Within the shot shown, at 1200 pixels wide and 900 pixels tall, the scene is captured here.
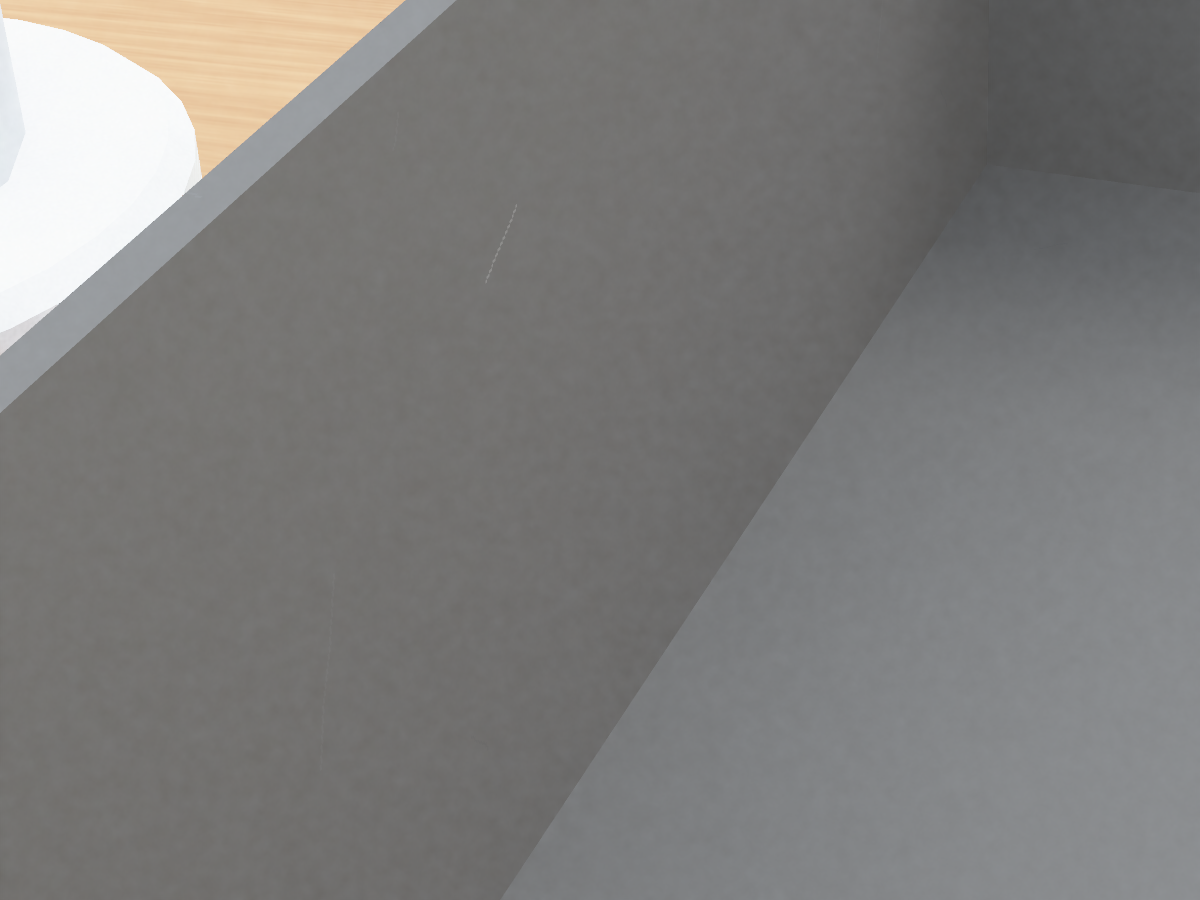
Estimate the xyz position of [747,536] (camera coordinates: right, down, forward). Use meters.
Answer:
(0.022, 0.013, 0.407)

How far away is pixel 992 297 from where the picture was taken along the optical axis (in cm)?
46.1

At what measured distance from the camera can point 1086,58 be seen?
48.2cm

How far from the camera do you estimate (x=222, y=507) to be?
261mm

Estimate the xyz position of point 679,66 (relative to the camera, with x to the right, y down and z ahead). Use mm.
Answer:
(10, -49, 351)

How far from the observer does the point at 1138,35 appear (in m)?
0.475

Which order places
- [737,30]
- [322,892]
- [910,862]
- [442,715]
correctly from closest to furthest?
[322,892] → [442,715] → [910,862] → [737,30]

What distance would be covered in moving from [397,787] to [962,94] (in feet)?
0.703

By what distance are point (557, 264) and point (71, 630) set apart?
4.03 inches

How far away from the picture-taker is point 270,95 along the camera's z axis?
0.552 meters

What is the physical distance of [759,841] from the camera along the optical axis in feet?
1.147

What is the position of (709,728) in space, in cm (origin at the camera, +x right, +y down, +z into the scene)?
(1.5, 3.8, 36.9)

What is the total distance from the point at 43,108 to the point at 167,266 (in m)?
0.238

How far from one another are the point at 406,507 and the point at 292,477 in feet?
0.090

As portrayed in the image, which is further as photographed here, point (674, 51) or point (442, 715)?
point (674, 51)

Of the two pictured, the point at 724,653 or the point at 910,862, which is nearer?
the point at 910,862

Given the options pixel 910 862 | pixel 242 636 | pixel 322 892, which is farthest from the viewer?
pixel 910 862

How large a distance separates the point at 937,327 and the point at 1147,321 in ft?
0.113

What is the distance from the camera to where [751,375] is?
0.399 meters

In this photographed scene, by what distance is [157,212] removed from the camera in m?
0.443

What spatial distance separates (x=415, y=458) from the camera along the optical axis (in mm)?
299

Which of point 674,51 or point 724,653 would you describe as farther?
point 724,653

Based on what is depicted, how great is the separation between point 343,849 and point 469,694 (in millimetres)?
31
